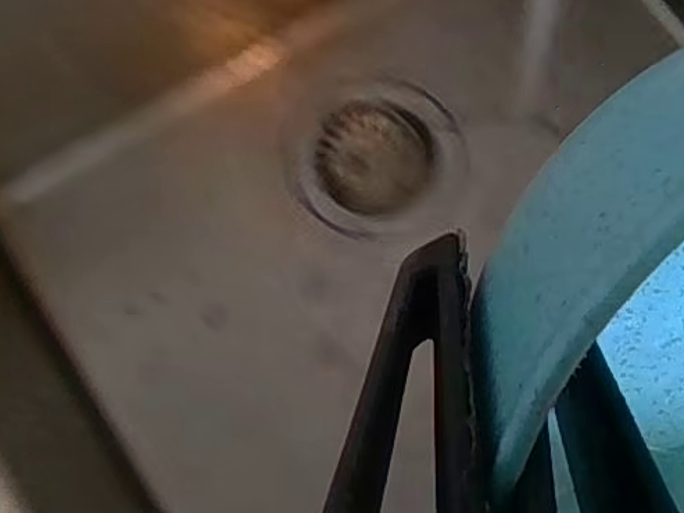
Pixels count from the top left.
Operator: Does the drain strainer at column 378, row 161 measure less than 4 cm from side to side? Return a boolean.
Robot: False
Operator: Please report the distance between the lens and the drain strainer at column 378, row 161. Measure in cm.
Robot: Around 61 cm.
